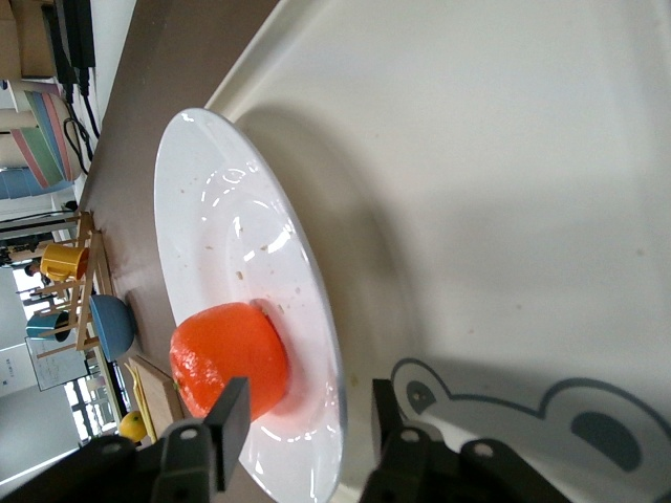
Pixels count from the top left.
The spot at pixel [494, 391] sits 13.8 centimeters from the camera.
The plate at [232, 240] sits 26.1 centimeters from the camera.
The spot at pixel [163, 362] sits 62.9 centimeters from the camera.
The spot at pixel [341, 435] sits 16.2 centimeters from the camera.
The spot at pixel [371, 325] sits 18.4 centimeters from the camera.
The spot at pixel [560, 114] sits 10.3 centimeters from the camera.
